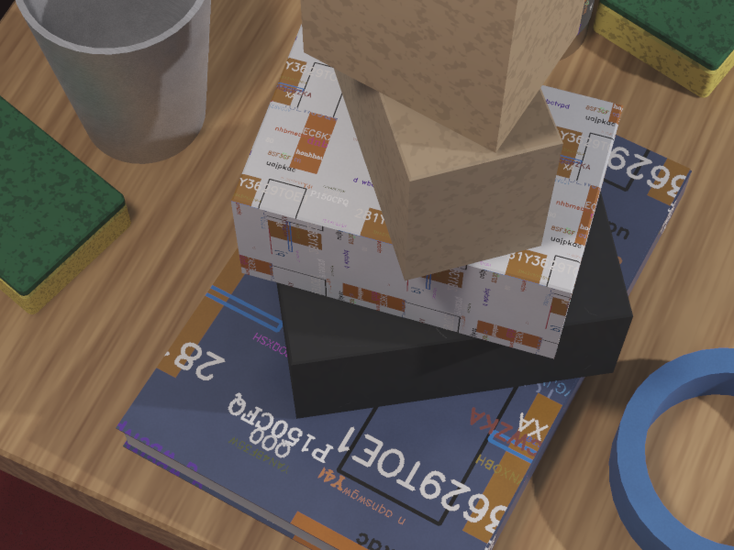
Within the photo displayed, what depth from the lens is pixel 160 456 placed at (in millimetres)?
655

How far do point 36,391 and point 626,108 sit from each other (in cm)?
30.5

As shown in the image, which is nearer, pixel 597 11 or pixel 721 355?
pixel 721 355

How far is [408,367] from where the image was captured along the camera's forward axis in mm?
617

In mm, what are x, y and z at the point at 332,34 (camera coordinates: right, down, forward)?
(-11, -75, 486)

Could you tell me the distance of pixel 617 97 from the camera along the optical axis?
747mm

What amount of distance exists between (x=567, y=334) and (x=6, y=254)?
0.811 feet

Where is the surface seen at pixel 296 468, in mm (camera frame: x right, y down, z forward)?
(-29, 80, 638)

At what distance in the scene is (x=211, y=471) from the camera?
638 mm

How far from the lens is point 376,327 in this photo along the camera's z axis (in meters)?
0.604

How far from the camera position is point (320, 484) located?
2.084ft

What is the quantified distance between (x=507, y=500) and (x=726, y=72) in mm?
250

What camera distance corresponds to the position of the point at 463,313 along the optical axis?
0.586 metres

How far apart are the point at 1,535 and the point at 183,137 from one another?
2.246 ft

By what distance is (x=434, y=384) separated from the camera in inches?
25.10

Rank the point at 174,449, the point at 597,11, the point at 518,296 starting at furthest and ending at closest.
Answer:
the point at 597,11 → the point at 174,449 → the point at 518,296

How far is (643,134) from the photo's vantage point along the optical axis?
2.420 feet

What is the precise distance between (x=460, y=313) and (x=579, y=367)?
0.271 ft

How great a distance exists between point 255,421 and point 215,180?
133 mm

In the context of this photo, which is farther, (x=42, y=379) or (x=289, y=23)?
(x=289, y=23)

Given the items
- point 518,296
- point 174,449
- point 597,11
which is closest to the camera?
point 518,296

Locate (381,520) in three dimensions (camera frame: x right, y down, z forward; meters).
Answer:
(0.006, 0.099, 0.628)
